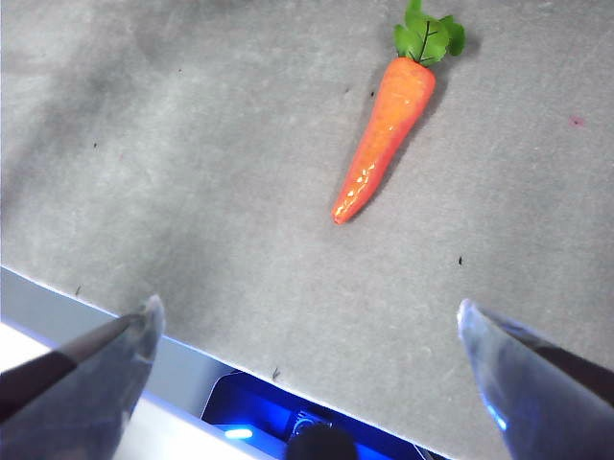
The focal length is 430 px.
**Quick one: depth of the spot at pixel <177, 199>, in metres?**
about 0.409 metres

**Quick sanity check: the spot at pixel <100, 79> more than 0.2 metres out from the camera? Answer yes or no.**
yes

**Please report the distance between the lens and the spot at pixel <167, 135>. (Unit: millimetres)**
about 436 millimetres

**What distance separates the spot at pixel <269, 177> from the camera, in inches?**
about 15.2 inches

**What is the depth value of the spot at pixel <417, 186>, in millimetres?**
about 343 millimetres

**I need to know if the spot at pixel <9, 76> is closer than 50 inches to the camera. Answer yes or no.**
yes

